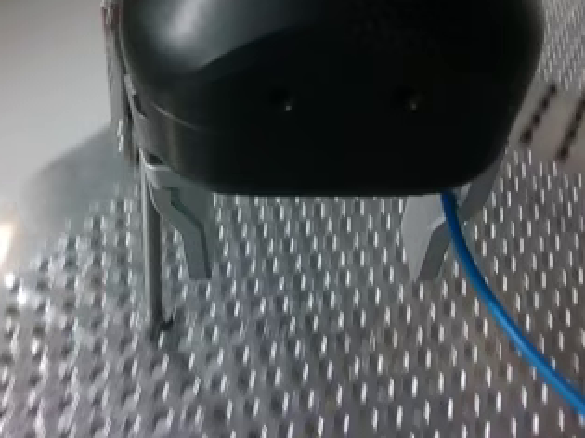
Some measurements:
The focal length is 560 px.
Q1. Tell me the distance from the viewpoint to the spot at 348,370.
A1. 29.3 centimetres

Q2. For the spot at 65,414 and the spot at 4,149, which is farther from the camera?
A2. The spot at 4,149

Q3. I want the one farther from the camera, the spot at 45,346 or the spot at 281,247.
A3. The spot at 281,247

Q4. Please compute the straight-line distance between the spot at 348,370 and the spot at 507,383.
A4. 8.3 centimetres

Q5. Estimate the true distance between the spot at 4,149 and the spot at 65,414.
A5. 20.7 centimetres

